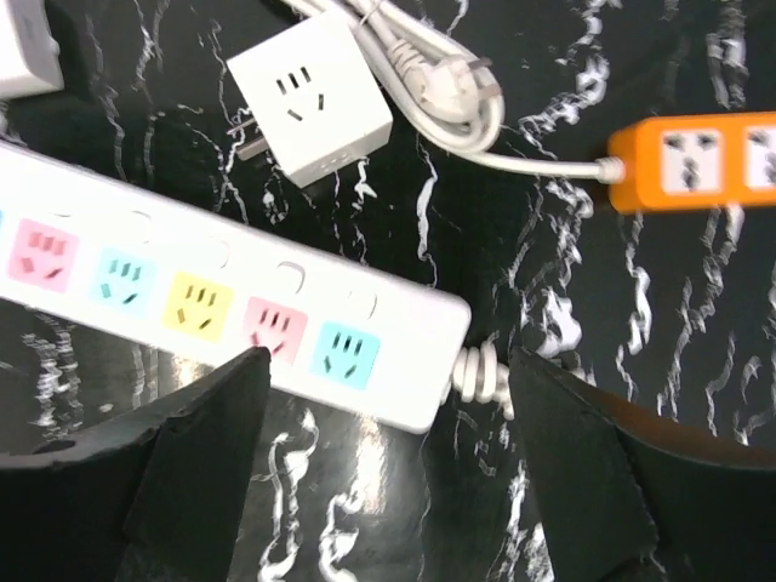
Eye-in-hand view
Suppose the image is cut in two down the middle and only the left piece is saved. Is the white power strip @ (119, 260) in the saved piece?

yes

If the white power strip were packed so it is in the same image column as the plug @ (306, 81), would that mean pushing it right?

yes

